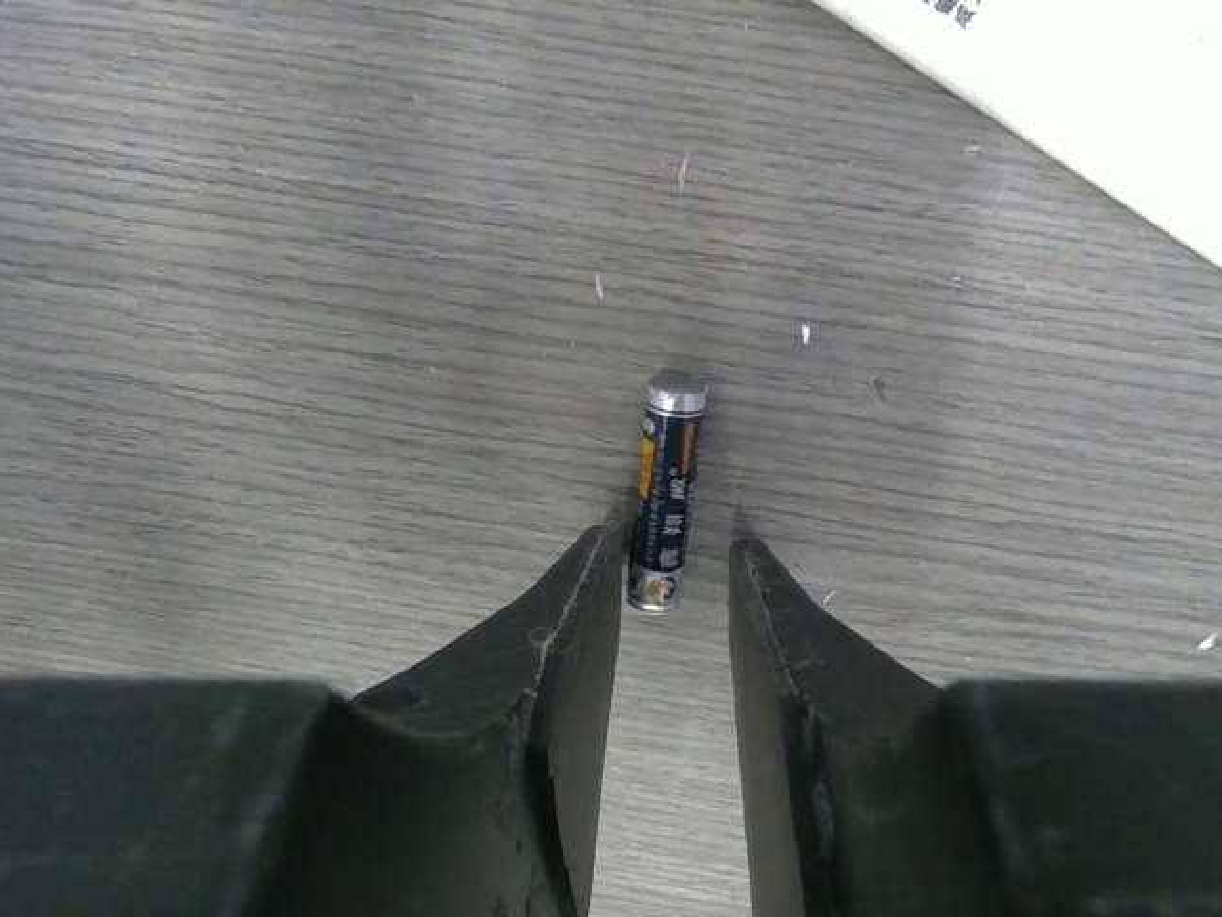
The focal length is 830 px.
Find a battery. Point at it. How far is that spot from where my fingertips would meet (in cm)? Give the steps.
Where the fingertips would meet: pixel (671, 555), depth ~ 14.9 cm
Battery: pixel (674, 392), depth ~ 13.5 cm
Forward = object depth - fingertip depth = 13.5 - 14.9 = -1.4 cm
Right of the fingertips ~ 0.1 cm
Down from the fingertips ~ -2.8 cm
Straight-line distance = sqrt(forward**2 + right**2 + down**2) = sqrt((-1.4)**2 + 0.1**2 + (-2.8)**2) = 3.1 cm
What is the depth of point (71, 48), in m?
0.13
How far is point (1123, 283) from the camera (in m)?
0.13
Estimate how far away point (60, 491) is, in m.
0.16
